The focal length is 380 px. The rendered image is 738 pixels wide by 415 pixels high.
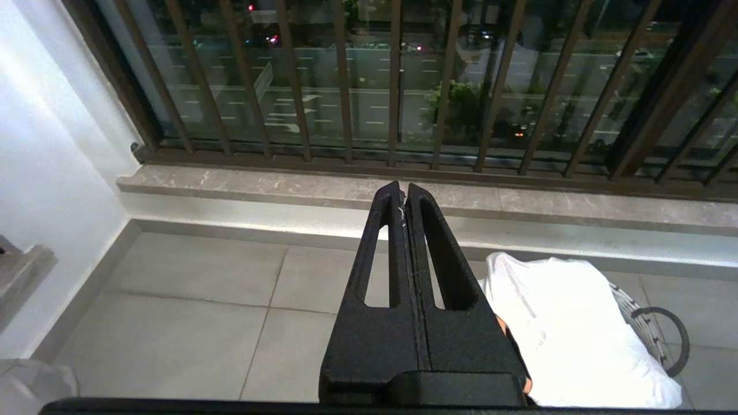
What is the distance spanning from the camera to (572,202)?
42.16 inches

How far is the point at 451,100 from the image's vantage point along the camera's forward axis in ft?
3.166

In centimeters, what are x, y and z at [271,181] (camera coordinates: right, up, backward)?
(-29.9, 8.7, -115.6)

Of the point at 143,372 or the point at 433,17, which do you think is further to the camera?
the point at 143,372

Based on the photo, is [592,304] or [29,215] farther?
[29,215]

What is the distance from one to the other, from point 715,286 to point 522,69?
3.183 feet

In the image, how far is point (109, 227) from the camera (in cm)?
125.9

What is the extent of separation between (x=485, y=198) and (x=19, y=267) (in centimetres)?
127.7

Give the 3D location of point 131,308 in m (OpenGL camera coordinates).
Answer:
(-0.760, -0.313, -1.194)

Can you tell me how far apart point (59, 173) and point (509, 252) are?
1366 mm

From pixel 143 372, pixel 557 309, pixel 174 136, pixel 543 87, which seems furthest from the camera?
pixel 174 136

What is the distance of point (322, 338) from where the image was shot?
3.671 ft

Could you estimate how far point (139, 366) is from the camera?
1.074 meters

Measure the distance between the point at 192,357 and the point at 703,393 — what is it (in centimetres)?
139.6

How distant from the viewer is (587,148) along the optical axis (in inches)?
41.44

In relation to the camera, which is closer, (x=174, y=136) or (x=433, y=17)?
(x=433, y=17)

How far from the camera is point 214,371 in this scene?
3.478 feet

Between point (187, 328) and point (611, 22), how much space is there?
4.421 feet

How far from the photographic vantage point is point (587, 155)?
3.514ft

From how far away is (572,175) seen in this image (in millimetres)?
1070

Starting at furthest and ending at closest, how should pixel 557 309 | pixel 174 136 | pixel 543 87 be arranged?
1. pixel 174 136
2. pixel 543 87
3. pixel 557 309

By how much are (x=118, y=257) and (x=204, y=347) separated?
487mm

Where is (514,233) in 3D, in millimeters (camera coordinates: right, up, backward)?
(446, -71, -1162)
